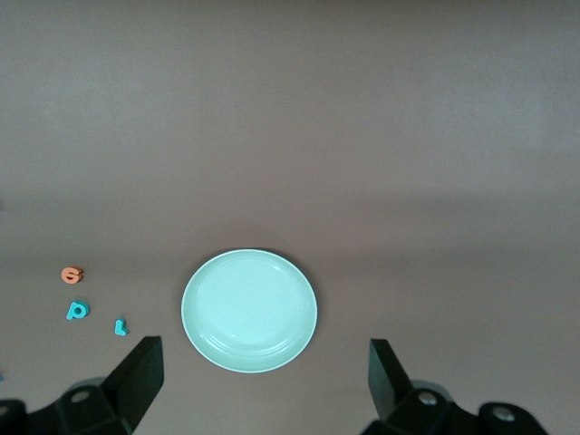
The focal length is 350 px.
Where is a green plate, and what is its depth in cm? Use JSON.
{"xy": [249, 310], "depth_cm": 53.2}
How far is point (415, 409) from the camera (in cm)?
9.9
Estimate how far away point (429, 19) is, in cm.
44.9
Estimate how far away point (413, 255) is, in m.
0.520
